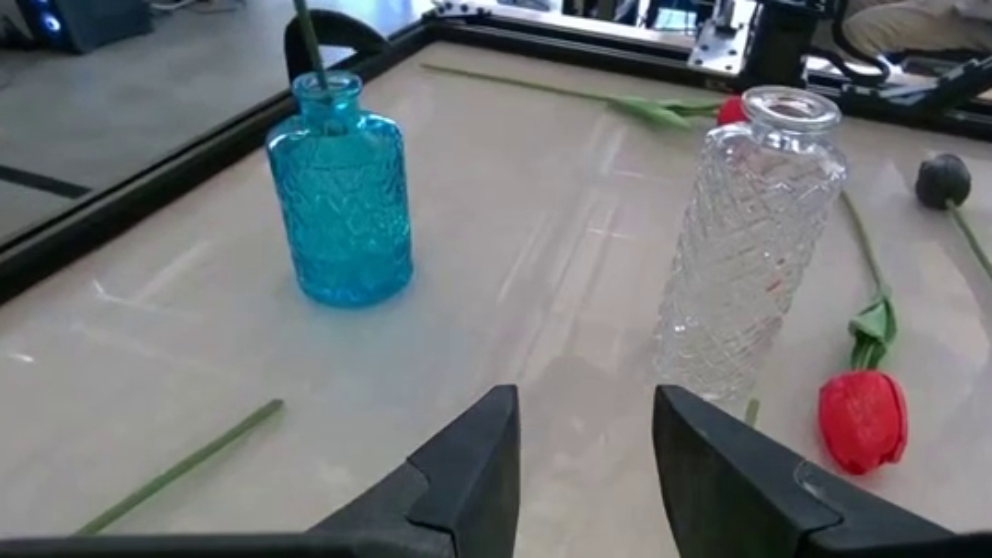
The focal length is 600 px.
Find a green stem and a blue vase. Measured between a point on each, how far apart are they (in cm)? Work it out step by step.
Green stem: at (271, 407), depth: about 26.1 cm
Blue vase: at (335, 146), depth: about 27.1 cm
Offset in the image plane: about 12.0 cm
Depth offset = 27.1 - 26.1 = 1.0 cm
Straight-line distance = sqrt(offset in the image plane^2 + depth offset^2) = sqrt(12.0^2 + 1.0^2) = 12.0 cm
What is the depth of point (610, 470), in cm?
25.2
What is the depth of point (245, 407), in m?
0.262
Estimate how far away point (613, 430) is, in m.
0.268
